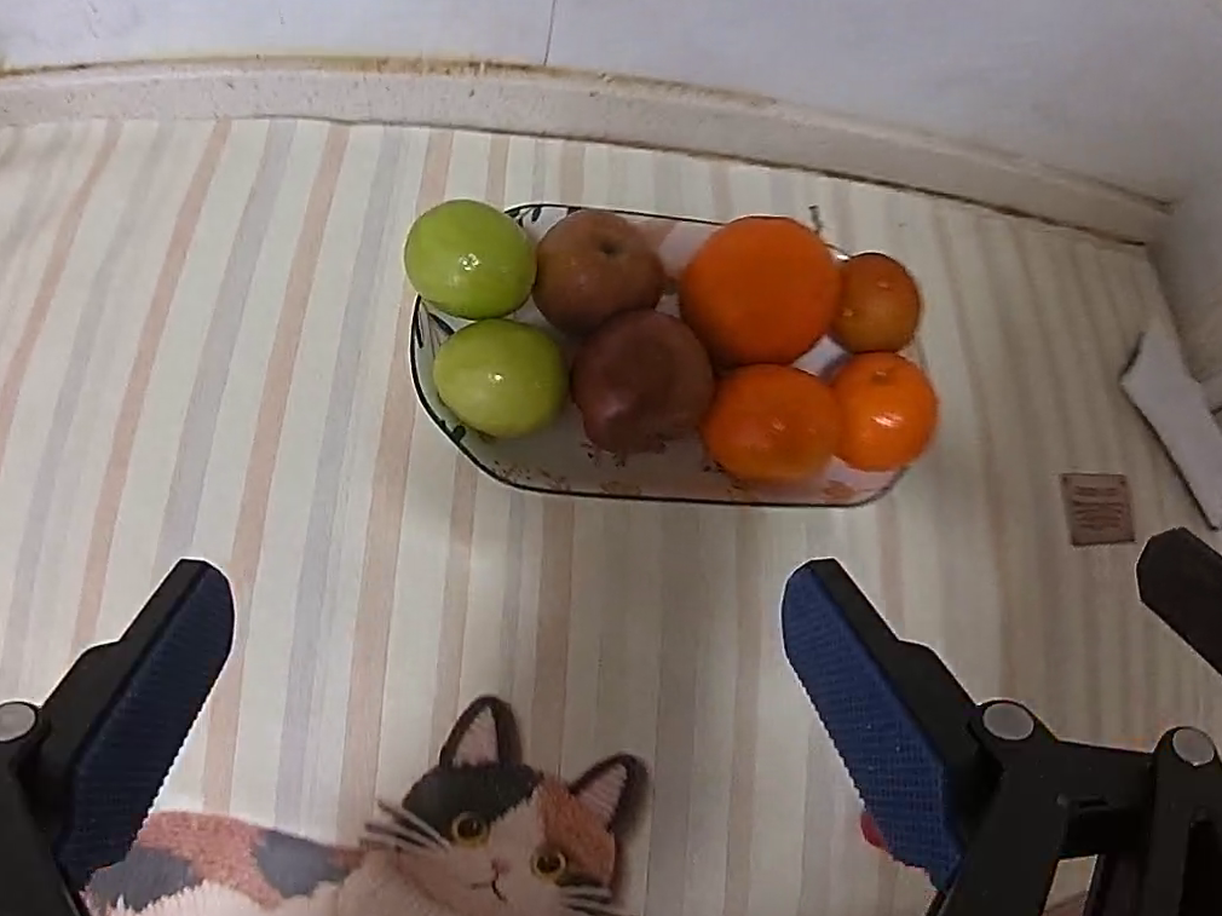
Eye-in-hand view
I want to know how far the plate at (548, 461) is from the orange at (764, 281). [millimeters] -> Roughly 130mm.
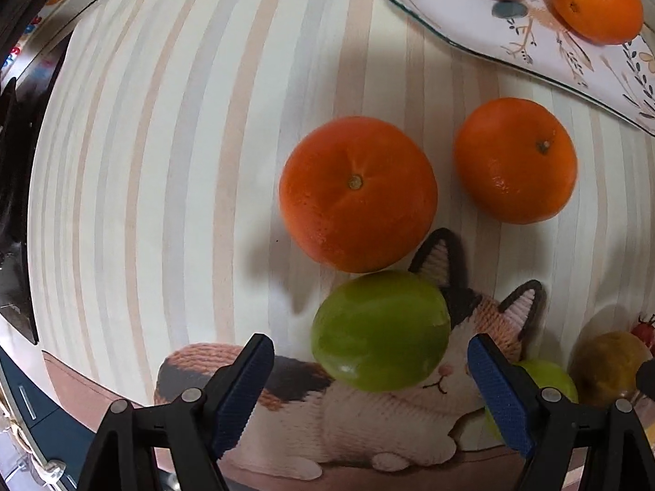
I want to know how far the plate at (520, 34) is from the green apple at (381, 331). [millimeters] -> Roughly 197mm.
